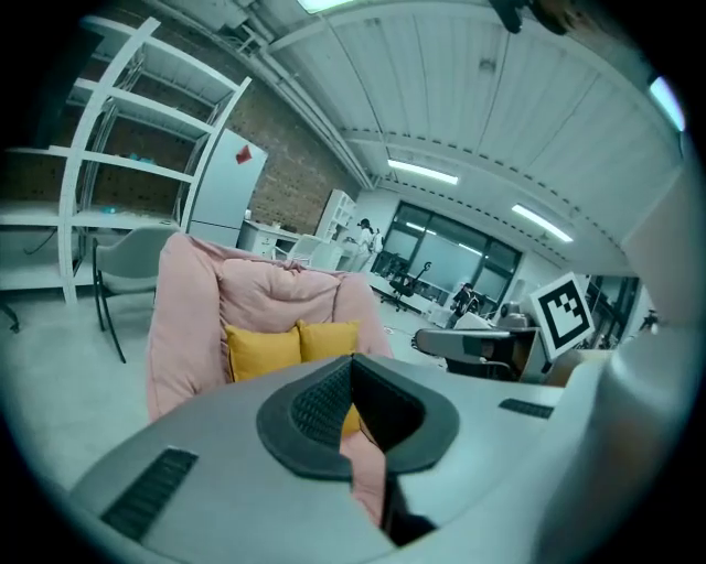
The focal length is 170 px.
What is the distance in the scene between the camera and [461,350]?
13.3 cm

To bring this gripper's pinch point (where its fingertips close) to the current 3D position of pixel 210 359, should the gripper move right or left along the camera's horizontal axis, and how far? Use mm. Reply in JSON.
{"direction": "left", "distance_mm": 269}

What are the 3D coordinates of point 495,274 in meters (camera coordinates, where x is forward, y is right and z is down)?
(3.286, 3.561, -0.038)

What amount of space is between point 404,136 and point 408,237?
94.22 inches

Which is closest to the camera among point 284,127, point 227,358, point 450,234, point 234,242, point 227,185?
point 227,358

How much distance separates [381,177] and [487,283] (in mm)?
3760

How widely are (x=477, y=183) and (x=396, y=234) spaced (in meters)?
2.190

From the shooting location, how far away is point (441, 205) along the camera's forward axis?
3474mm

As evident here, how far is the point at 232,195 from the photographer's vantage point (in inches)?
49.16

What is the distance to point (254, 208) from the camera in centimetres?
207.6

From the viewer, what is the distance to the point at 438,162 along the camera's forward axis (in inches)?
91.30

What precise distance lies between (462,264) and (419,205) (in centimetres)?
181.7

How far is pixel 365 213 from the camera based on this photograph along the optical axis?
4154mm

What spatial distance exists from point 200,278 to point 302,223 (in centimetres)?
304.0

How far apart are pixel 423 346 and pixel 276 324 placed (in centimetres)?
35.8

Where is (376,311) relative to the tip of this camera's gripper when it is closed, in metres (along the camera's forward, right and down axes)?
(0.475, 0.089, 0.072)

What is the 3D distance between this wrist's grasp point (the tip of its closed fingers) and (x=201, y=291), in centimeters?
32.4

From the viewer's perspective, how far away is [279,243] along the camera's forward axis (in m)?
2.283

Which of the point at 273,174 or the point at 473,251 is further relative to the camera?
the point at 473,251

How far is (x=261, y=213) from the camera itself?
221.9cm

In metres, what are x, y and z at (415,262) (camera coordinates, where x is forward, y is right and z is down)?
(3.977, 1.636, -0.344)

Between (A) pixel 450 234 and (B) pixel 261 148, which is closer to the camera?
(B) pixel 261 148

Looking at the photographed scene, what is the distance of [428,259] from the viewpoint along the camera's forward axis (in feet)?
12.654

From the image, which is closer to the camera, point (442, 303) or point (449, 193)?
point (449, 193)

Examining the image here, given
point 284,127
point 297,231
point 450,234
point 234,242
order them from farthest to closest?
point 450,234 → point 297,231 → point 284,127 → point 234,242

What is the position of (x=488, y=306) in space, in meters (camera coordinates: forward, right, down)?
(3.326, 3.366, 0.742)

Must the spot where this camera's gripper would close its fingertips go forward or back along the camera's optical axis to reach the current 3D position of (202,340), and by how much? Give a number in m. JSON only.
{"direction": "forward", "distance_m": 0.120}
